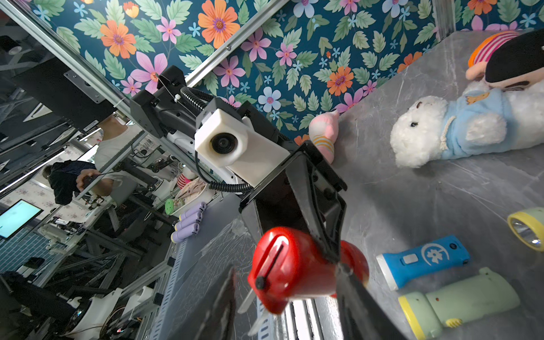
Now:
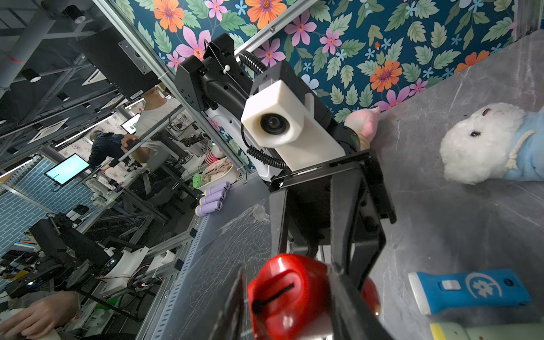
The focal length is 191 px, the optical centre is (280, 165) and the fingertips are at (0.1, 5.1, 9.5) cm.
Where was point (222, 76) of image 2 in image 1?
[174, 104]
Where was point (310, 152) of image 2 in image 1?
[262, 161]
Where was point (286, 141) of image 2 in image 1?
[238, 155]
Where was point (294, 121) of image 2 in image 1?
[240, 135]
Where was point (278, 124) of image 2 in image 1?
[227, 143]
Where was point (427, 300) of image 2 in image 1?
[393, 277]
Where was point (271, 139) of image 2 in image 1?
[225, 158]
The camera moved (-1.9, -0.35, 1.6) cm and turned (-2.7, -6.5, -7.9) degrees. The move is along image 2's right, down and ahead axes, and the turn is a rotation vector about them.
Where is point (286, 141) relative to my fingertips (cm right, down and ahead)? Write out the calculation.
In image 1: (238, 155)
Lens distortion: small
Corrected for the turn = (238, 155) rotated by (2.7, 6.5, 7.9) degrees = (262, 142)
Parallax in x = 262 - 286 = -24 px
Pixels from centre = 262 - 280 = -18 px
Depth = (focal length * move right - pixels from centre * move ahead) / parallax = (191 * (-1.9) - (-18) * 1.6) / (-24) = (-362.9 - (-28.8)) / (-24) = -334.1 / (-24) = 13.9 cm
Right of the camera = (x - centre x) * depth / focal length = (286 - 280) * 13.9 / 191 = 0.4 cm
Down from the camera = (y - centre y) * depth / focal length = (141 - 165) * 13.9 / 191 = -1.7 cm
Offset = (right, down, depth) - fingertips = (0.4, -1.7, 13.9) - (0.1, 5.1, 9.5) = (0.3, -6.8, 4.4) cm
Between the fingers? no
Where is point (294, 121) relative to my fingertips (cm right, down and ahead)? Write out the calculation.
In image 1: (240, 135)
Lens distortion: small
Corrected for the turn = (240, 135) rotated by (2.7, 6.5, 7.9) degrees = (267, 123)
Parallax in x = 267 - 294 = -27 px
Pixels from centre = 267 - 280 = -13 px
Depth = (focal length * move right - pixels from centre * move ahead) / parallax = (191 * (-1.9) - (-13) * 1.6) / (-27) = (-362.9 - (-20.8)) / (-27) = -342.1 / (-27) = 12.7 cm
Right of the camera = (x - centre x) * depth / focal length = (294 - 280) * 12.7 / 191 = 0.9 cm
Down from the camera = (y - centre y) * depth / focal length = (121 - 165) * 12.7 / 191 = -2.9 cm
Offset = (right, down, depth) - fingertips = (0.9, -2.9, 12.7) - (0.1, 5.1, 9.5) = (0.8, -8.0, 3.2) cm
Between the fingers? no
